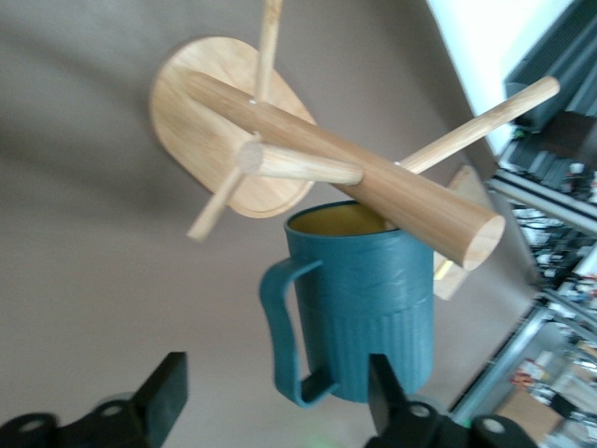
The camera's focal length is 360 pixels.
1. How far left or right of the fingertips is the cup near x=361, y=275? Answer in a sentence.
The TCP must translate sideways to align with the cup, by 0.038 metres to the right.
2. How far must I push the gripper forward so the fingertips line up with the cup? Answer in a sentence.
Moving straight along its axis, the tool tip reaches the level of the cup after 0.007 metres.
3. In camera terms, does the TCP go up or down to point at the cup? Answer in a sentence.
In the gripper's camera frame, the direction toward the cup is up.
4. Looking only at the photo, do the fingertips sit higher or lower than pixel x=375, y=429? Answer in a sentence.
The fingertips are higher in the photo.
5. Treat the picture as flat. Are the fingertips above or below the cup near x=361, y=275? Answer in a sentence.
The fingertips appear below the cup near x=361, y=275 in the picture.
